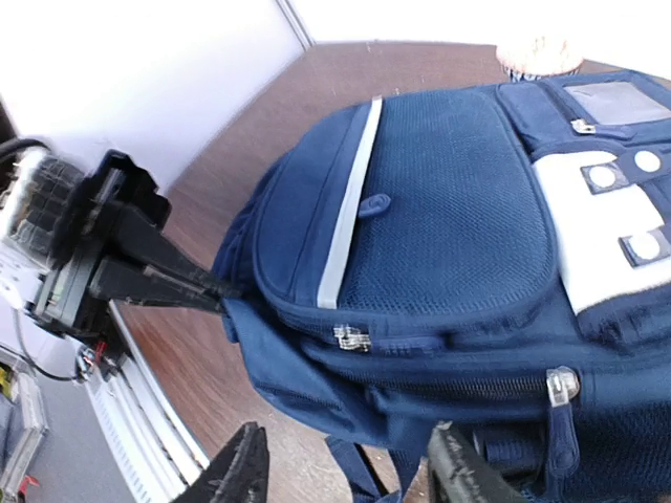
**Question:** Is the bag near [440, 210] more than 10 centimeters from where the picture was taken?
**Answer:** yes

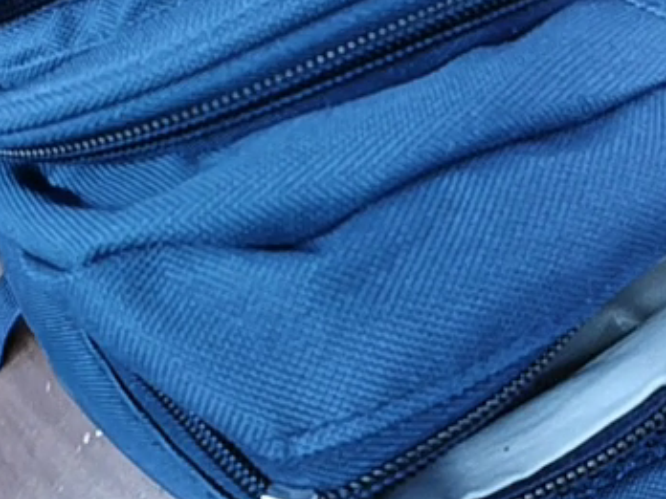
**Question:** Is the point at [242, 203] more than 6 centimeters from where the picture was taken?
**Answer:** yes

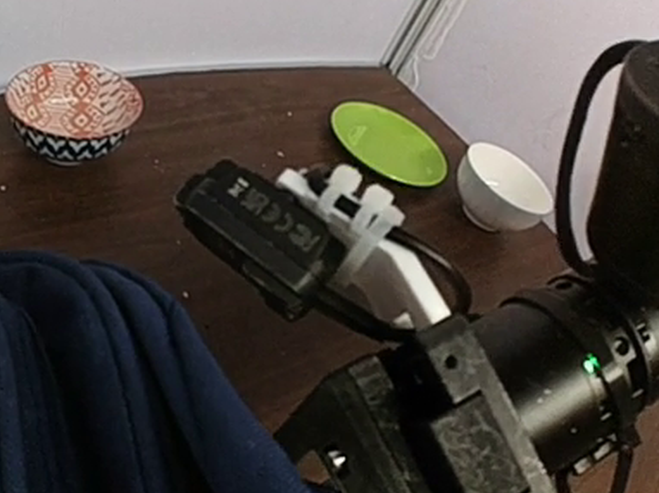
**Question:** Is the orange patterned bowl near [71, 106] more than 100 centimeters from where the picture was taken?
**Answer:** no

